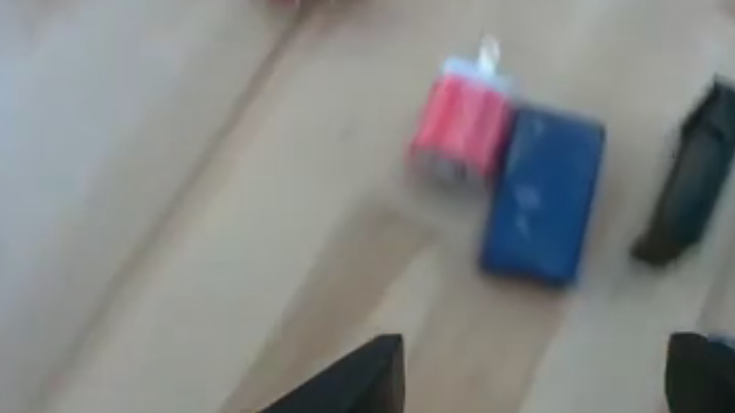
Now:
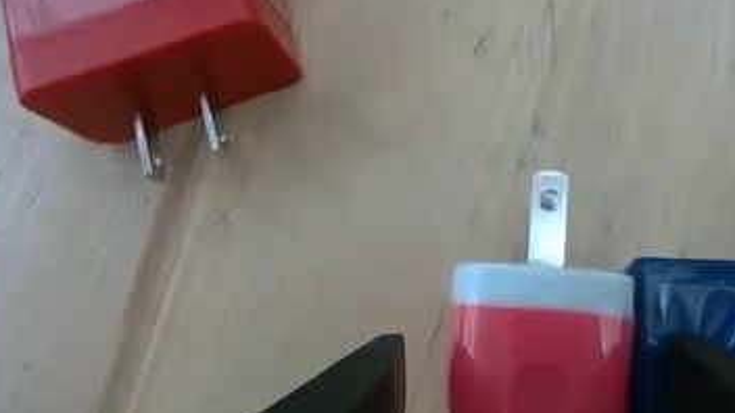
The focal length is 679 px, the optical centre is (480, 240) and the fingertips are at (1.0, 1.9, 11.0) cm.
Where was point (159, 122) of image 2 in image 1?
out of view
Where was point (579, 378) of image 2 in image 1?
[486, 117]
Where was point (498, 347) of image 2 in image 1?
[455, 93]
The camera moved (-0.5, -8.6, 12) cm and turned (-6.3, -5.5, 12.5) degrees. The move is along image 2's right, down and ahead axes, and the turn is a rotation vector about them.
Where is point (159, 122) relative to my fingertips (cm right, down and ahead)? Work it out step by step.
Match in image 1: out of view, so can't triangulate
Depth by eye ≈ 13.1 cm
Right of the camera = (x - centre x) · depth / focal length = (159 - 480) · 13.1 / 679 = -6.2 cm
Down from the camera = (y - centre y) · depth / focal length = (122 - 240) · 13.1 / 679 = -2.3 cm
Offset = (right, down, depth) - fingertips = (-6.2, -2.3, 13.1) - (1.0, 1.9, 11.0) = (-7.2, -4.2, 2.1) cm
Between the fingers? no
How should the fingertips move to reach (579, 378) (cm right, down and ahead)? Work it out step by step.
Match in image 1: (486, 117)
Lens distortion: small
With the camera's turn undone = (486, 117) rotated by (6.3, 5.5, -12.5) degrees = (516, 32)
Parallax in y = 32 - 378 = -346 px
Pixels from centre = 32 - 240 = -208 px
Depth = (focal length · move down - pixels from centre · move ahead) / parallax = (679 · (-8.6) - (-208) · 12) / (-346) = (-5839.4 - (-2496)) / (-346) = -3343.4 / (-346) = 9.7 cm
Right of the camera = (x - centre x) · depth / focal length = (579 - 480) · 9.7 / 679 = 1.4 cm
Down from the camera = (y - centre y) · depth / focal length = (378 - 240) · 9.7 / 679 = 2.0 cm
Offset = (right, down, depth) - fingertips = (1.4, 2.0, 9.7) - (1.0, 1.9, 11.0) = (0.4, 0.1, -1.3) cm
Between the fingers? yes
